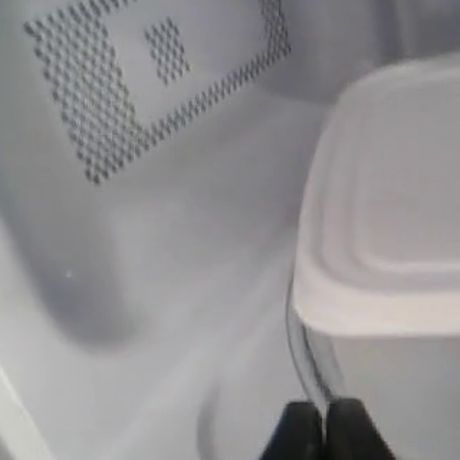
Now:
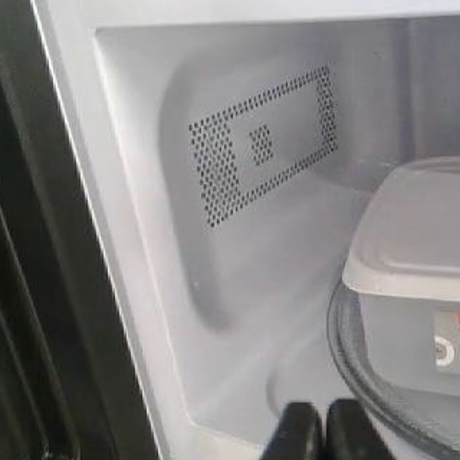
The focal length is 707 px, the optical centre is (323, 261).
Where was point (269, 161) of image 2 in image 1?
[184, 76]
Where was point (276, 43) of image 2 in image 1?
out of view
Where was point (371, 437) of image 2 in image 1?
on the gripper
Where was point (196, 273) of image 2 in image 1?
[67, 262]
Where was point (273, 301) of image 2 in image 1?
[208, 282]
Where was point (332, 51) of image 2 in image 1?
out of view
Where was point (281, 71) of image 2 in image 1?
out of view
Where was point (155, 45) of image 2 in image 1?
out of view
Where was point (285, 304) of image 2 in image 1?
[226, 284]
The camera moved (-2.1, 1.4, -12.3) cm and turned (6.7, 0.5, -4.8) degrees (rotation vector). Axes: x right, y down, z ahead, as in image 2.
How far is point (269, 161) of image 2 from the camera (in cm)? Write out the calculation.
Same point in image 1: (184, 76)
Lens distortion: small
Corrected for the turn = (184, 76) rotated by (-6.7, -0.5, 4.8) degrees = (193, 151)
Disparity in x = 193 - 269 = -76 px
Pixels from centre = 193 - 323 = -130 px
Depth = (focal length * move right - pixels from centre * move ahead) / disparity = (707 * (-2.1) - (-130) * (-12.3)) / (-76) = (-1484.7 - 1599) / (-76) = -3083.7 / (-76) = 40.6 cm
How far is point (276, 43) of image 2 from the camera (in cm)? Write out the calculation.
Same point in image 1: out of view, so can't triangulate
Depth by eye: about 38.7 cm
